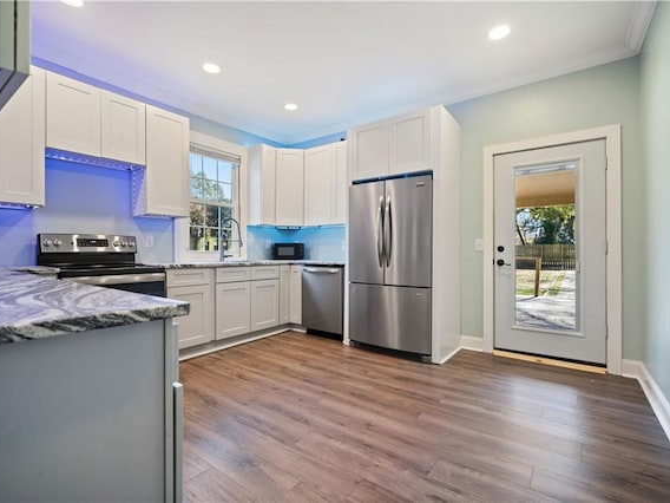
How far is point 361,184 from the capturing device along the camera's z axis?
3.58 meters

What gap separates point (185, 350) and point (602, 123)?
4.13m

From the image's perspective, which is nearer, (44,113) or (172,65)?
(44,113)

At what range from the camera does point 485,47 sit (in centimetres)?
287

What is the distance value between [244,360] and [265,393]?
771 millimetres

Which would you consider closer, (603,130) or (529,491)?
(529,491)

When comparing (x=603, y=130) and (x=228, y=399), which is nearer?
(x=228, y=399)

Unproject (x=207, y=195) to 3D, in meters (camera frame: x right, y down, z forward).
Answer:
(-1.51, -0.66, 4.09)

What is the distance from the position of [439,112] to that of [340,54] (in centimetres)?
101

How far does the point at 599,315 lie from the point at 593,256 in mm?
493

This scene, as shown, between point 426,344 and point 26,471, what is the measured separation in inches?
115

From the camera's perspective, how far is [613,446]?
1843 mm

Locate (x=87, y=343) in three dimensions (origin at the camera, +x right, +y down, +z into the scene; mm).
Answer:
(-526, 194, 728)

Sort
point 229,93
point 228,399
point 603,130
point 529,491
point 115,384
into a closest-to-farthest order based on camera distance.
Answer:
point 115,384, point 529,491, point 228,399, point 603,130, point 229,93

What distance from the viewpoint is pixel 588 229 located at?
3.07 metres

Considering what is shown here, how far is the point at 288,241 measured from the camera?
16.4 feet

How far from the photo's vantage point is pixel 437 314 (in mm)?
3150

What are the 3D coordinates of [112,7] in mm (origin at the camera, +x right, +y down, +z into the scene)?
(-1487, -1627, 2296)

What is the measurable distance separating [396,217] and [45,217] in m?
2.97

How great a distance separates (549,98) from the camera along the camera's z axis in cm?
325

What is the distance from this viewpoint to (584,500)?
146cm

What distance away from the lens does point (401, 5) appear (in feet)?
7.75

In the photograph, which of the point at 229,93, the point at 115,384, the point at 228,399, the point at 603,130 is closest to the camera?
the point at 115,384
